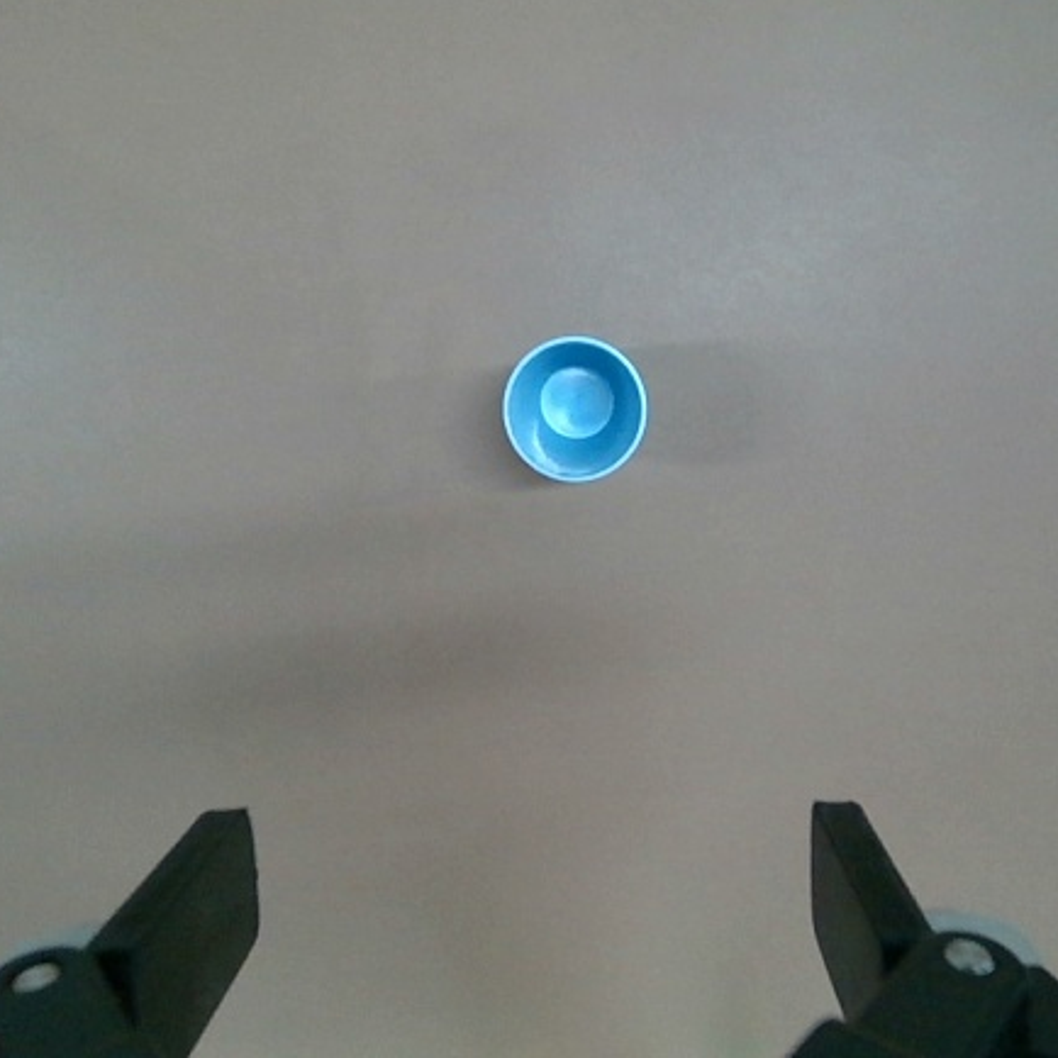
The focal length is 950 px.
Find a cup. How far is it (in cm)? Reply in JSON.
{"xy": [574, 410], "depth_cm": 58.6}
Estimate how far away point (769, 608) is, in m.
0.631
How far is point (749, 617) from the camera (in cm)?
63.2
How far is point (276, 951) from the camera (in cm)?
66.4
